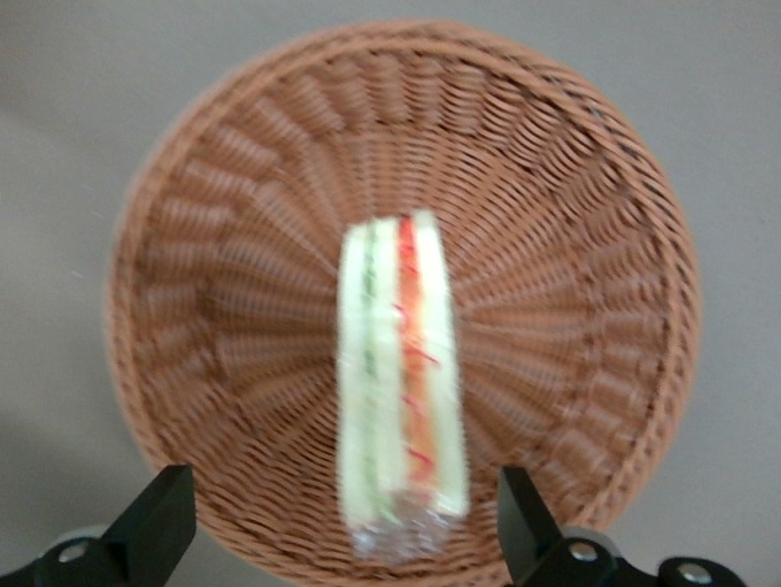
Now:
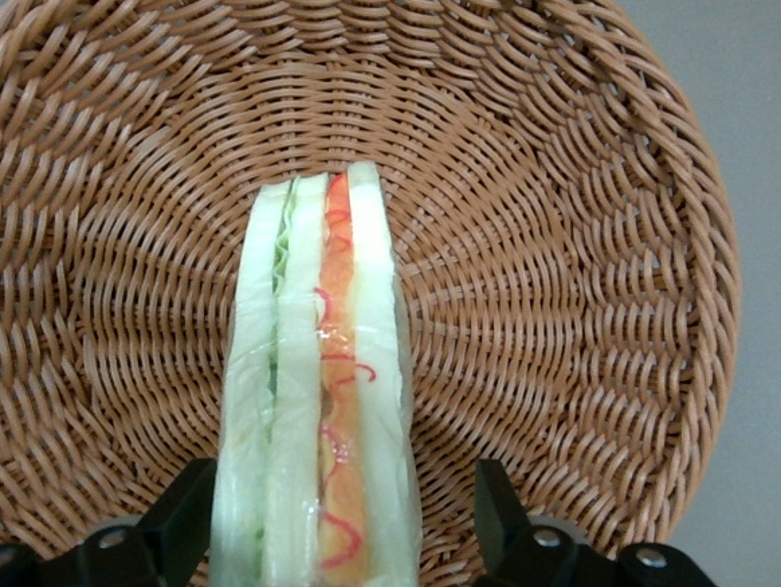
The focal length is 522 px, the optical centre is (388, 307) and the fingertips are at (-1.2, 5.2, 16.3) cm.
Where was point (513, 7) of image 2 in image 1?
[532, 100]
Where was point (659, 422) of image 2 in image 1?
[641, 397]
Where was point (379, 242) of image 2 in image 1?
[438, 275]
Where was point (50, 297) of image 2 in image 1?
[195, 305]
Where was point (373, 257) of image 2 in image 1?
[435, 286]
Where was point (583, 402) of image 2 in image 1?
[587, 382]
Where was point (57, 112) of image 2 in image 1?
[204, 176]
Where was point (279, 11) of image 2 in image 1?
[361, 98]
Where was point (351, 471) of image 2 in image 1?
[424, 424]
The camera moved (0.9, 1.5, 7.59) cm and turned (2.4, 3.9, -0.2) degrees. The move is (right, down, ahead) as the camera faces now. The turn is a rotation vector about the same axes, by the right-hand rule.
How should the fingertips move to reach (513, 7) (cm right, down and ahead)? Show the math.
Match in image 1: (532, 100)
Lens distortion: small
Without the rotation = (532, 100) rotated by (-2.4, -3.9, 0.2) degrees = (493, 128)
Disparity in y = 128 - 7 = 121 px
Pixels from centre = 128 - 307 = -179 px
Depth = (focal length * move down - pixels from centre * move ahead) / disparity = (522 * 1.5 - (-179) * 7.59) / 121 = (783 - (-1358.61)) / 121 = 2141.61 / 121 = 17.7 cm
Right of the camera = (x - centre x) * depth / focal length = (513 - 388) * 17.7 / 522 = 4.2 cm
Down from the camera = (y - centre y) * depth / focal length = (7 - 307) * 17.7 / 522 = -10.2 cm
Offset = (right, down, depth) - fingertips = (4.2, -10.2, 17.7) - (-1.2, 5.2, 16.3) = (5.4, -15.4, 1.4) cm
Is that point where the fingertips would close? no
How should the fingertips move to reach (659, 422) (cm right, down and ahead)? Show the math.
Match in image 1: (641, 397)
Lens distortion: small
Without the rotation = (641, 397) rotated by (-2.4, -3.9, 0.2) degrees = (600, 417)
Disparity in x = 600 - 659 = -59 px
Pixels from centre = 600 - 388 = 212 px
Depth = (focal length * move right - pixels from centre * move ahead) / disparity = (522 * 0.9 - 212 * 7.59) / (-59) = (469.8 - 1609.08) / (-59) = -1139.28 / (-59) = 19.3 cm
Right of the camera = (x - centre x) * depth / focal length = (659 - 388) * 19.3 / 522 = 10.0 cm
Down from the camera = (y - centre y) * depth / focal length = (422 - 307) * 19.3 / 522 = 4.3 cm
Offset = (right, down, depth) - fingertips = (10.0, 4.3, 19.3) - (-1.2, 5.2, 16.3) = (11.2, -0.9, 3.0) cm
Is that point where the fingertips would close? no
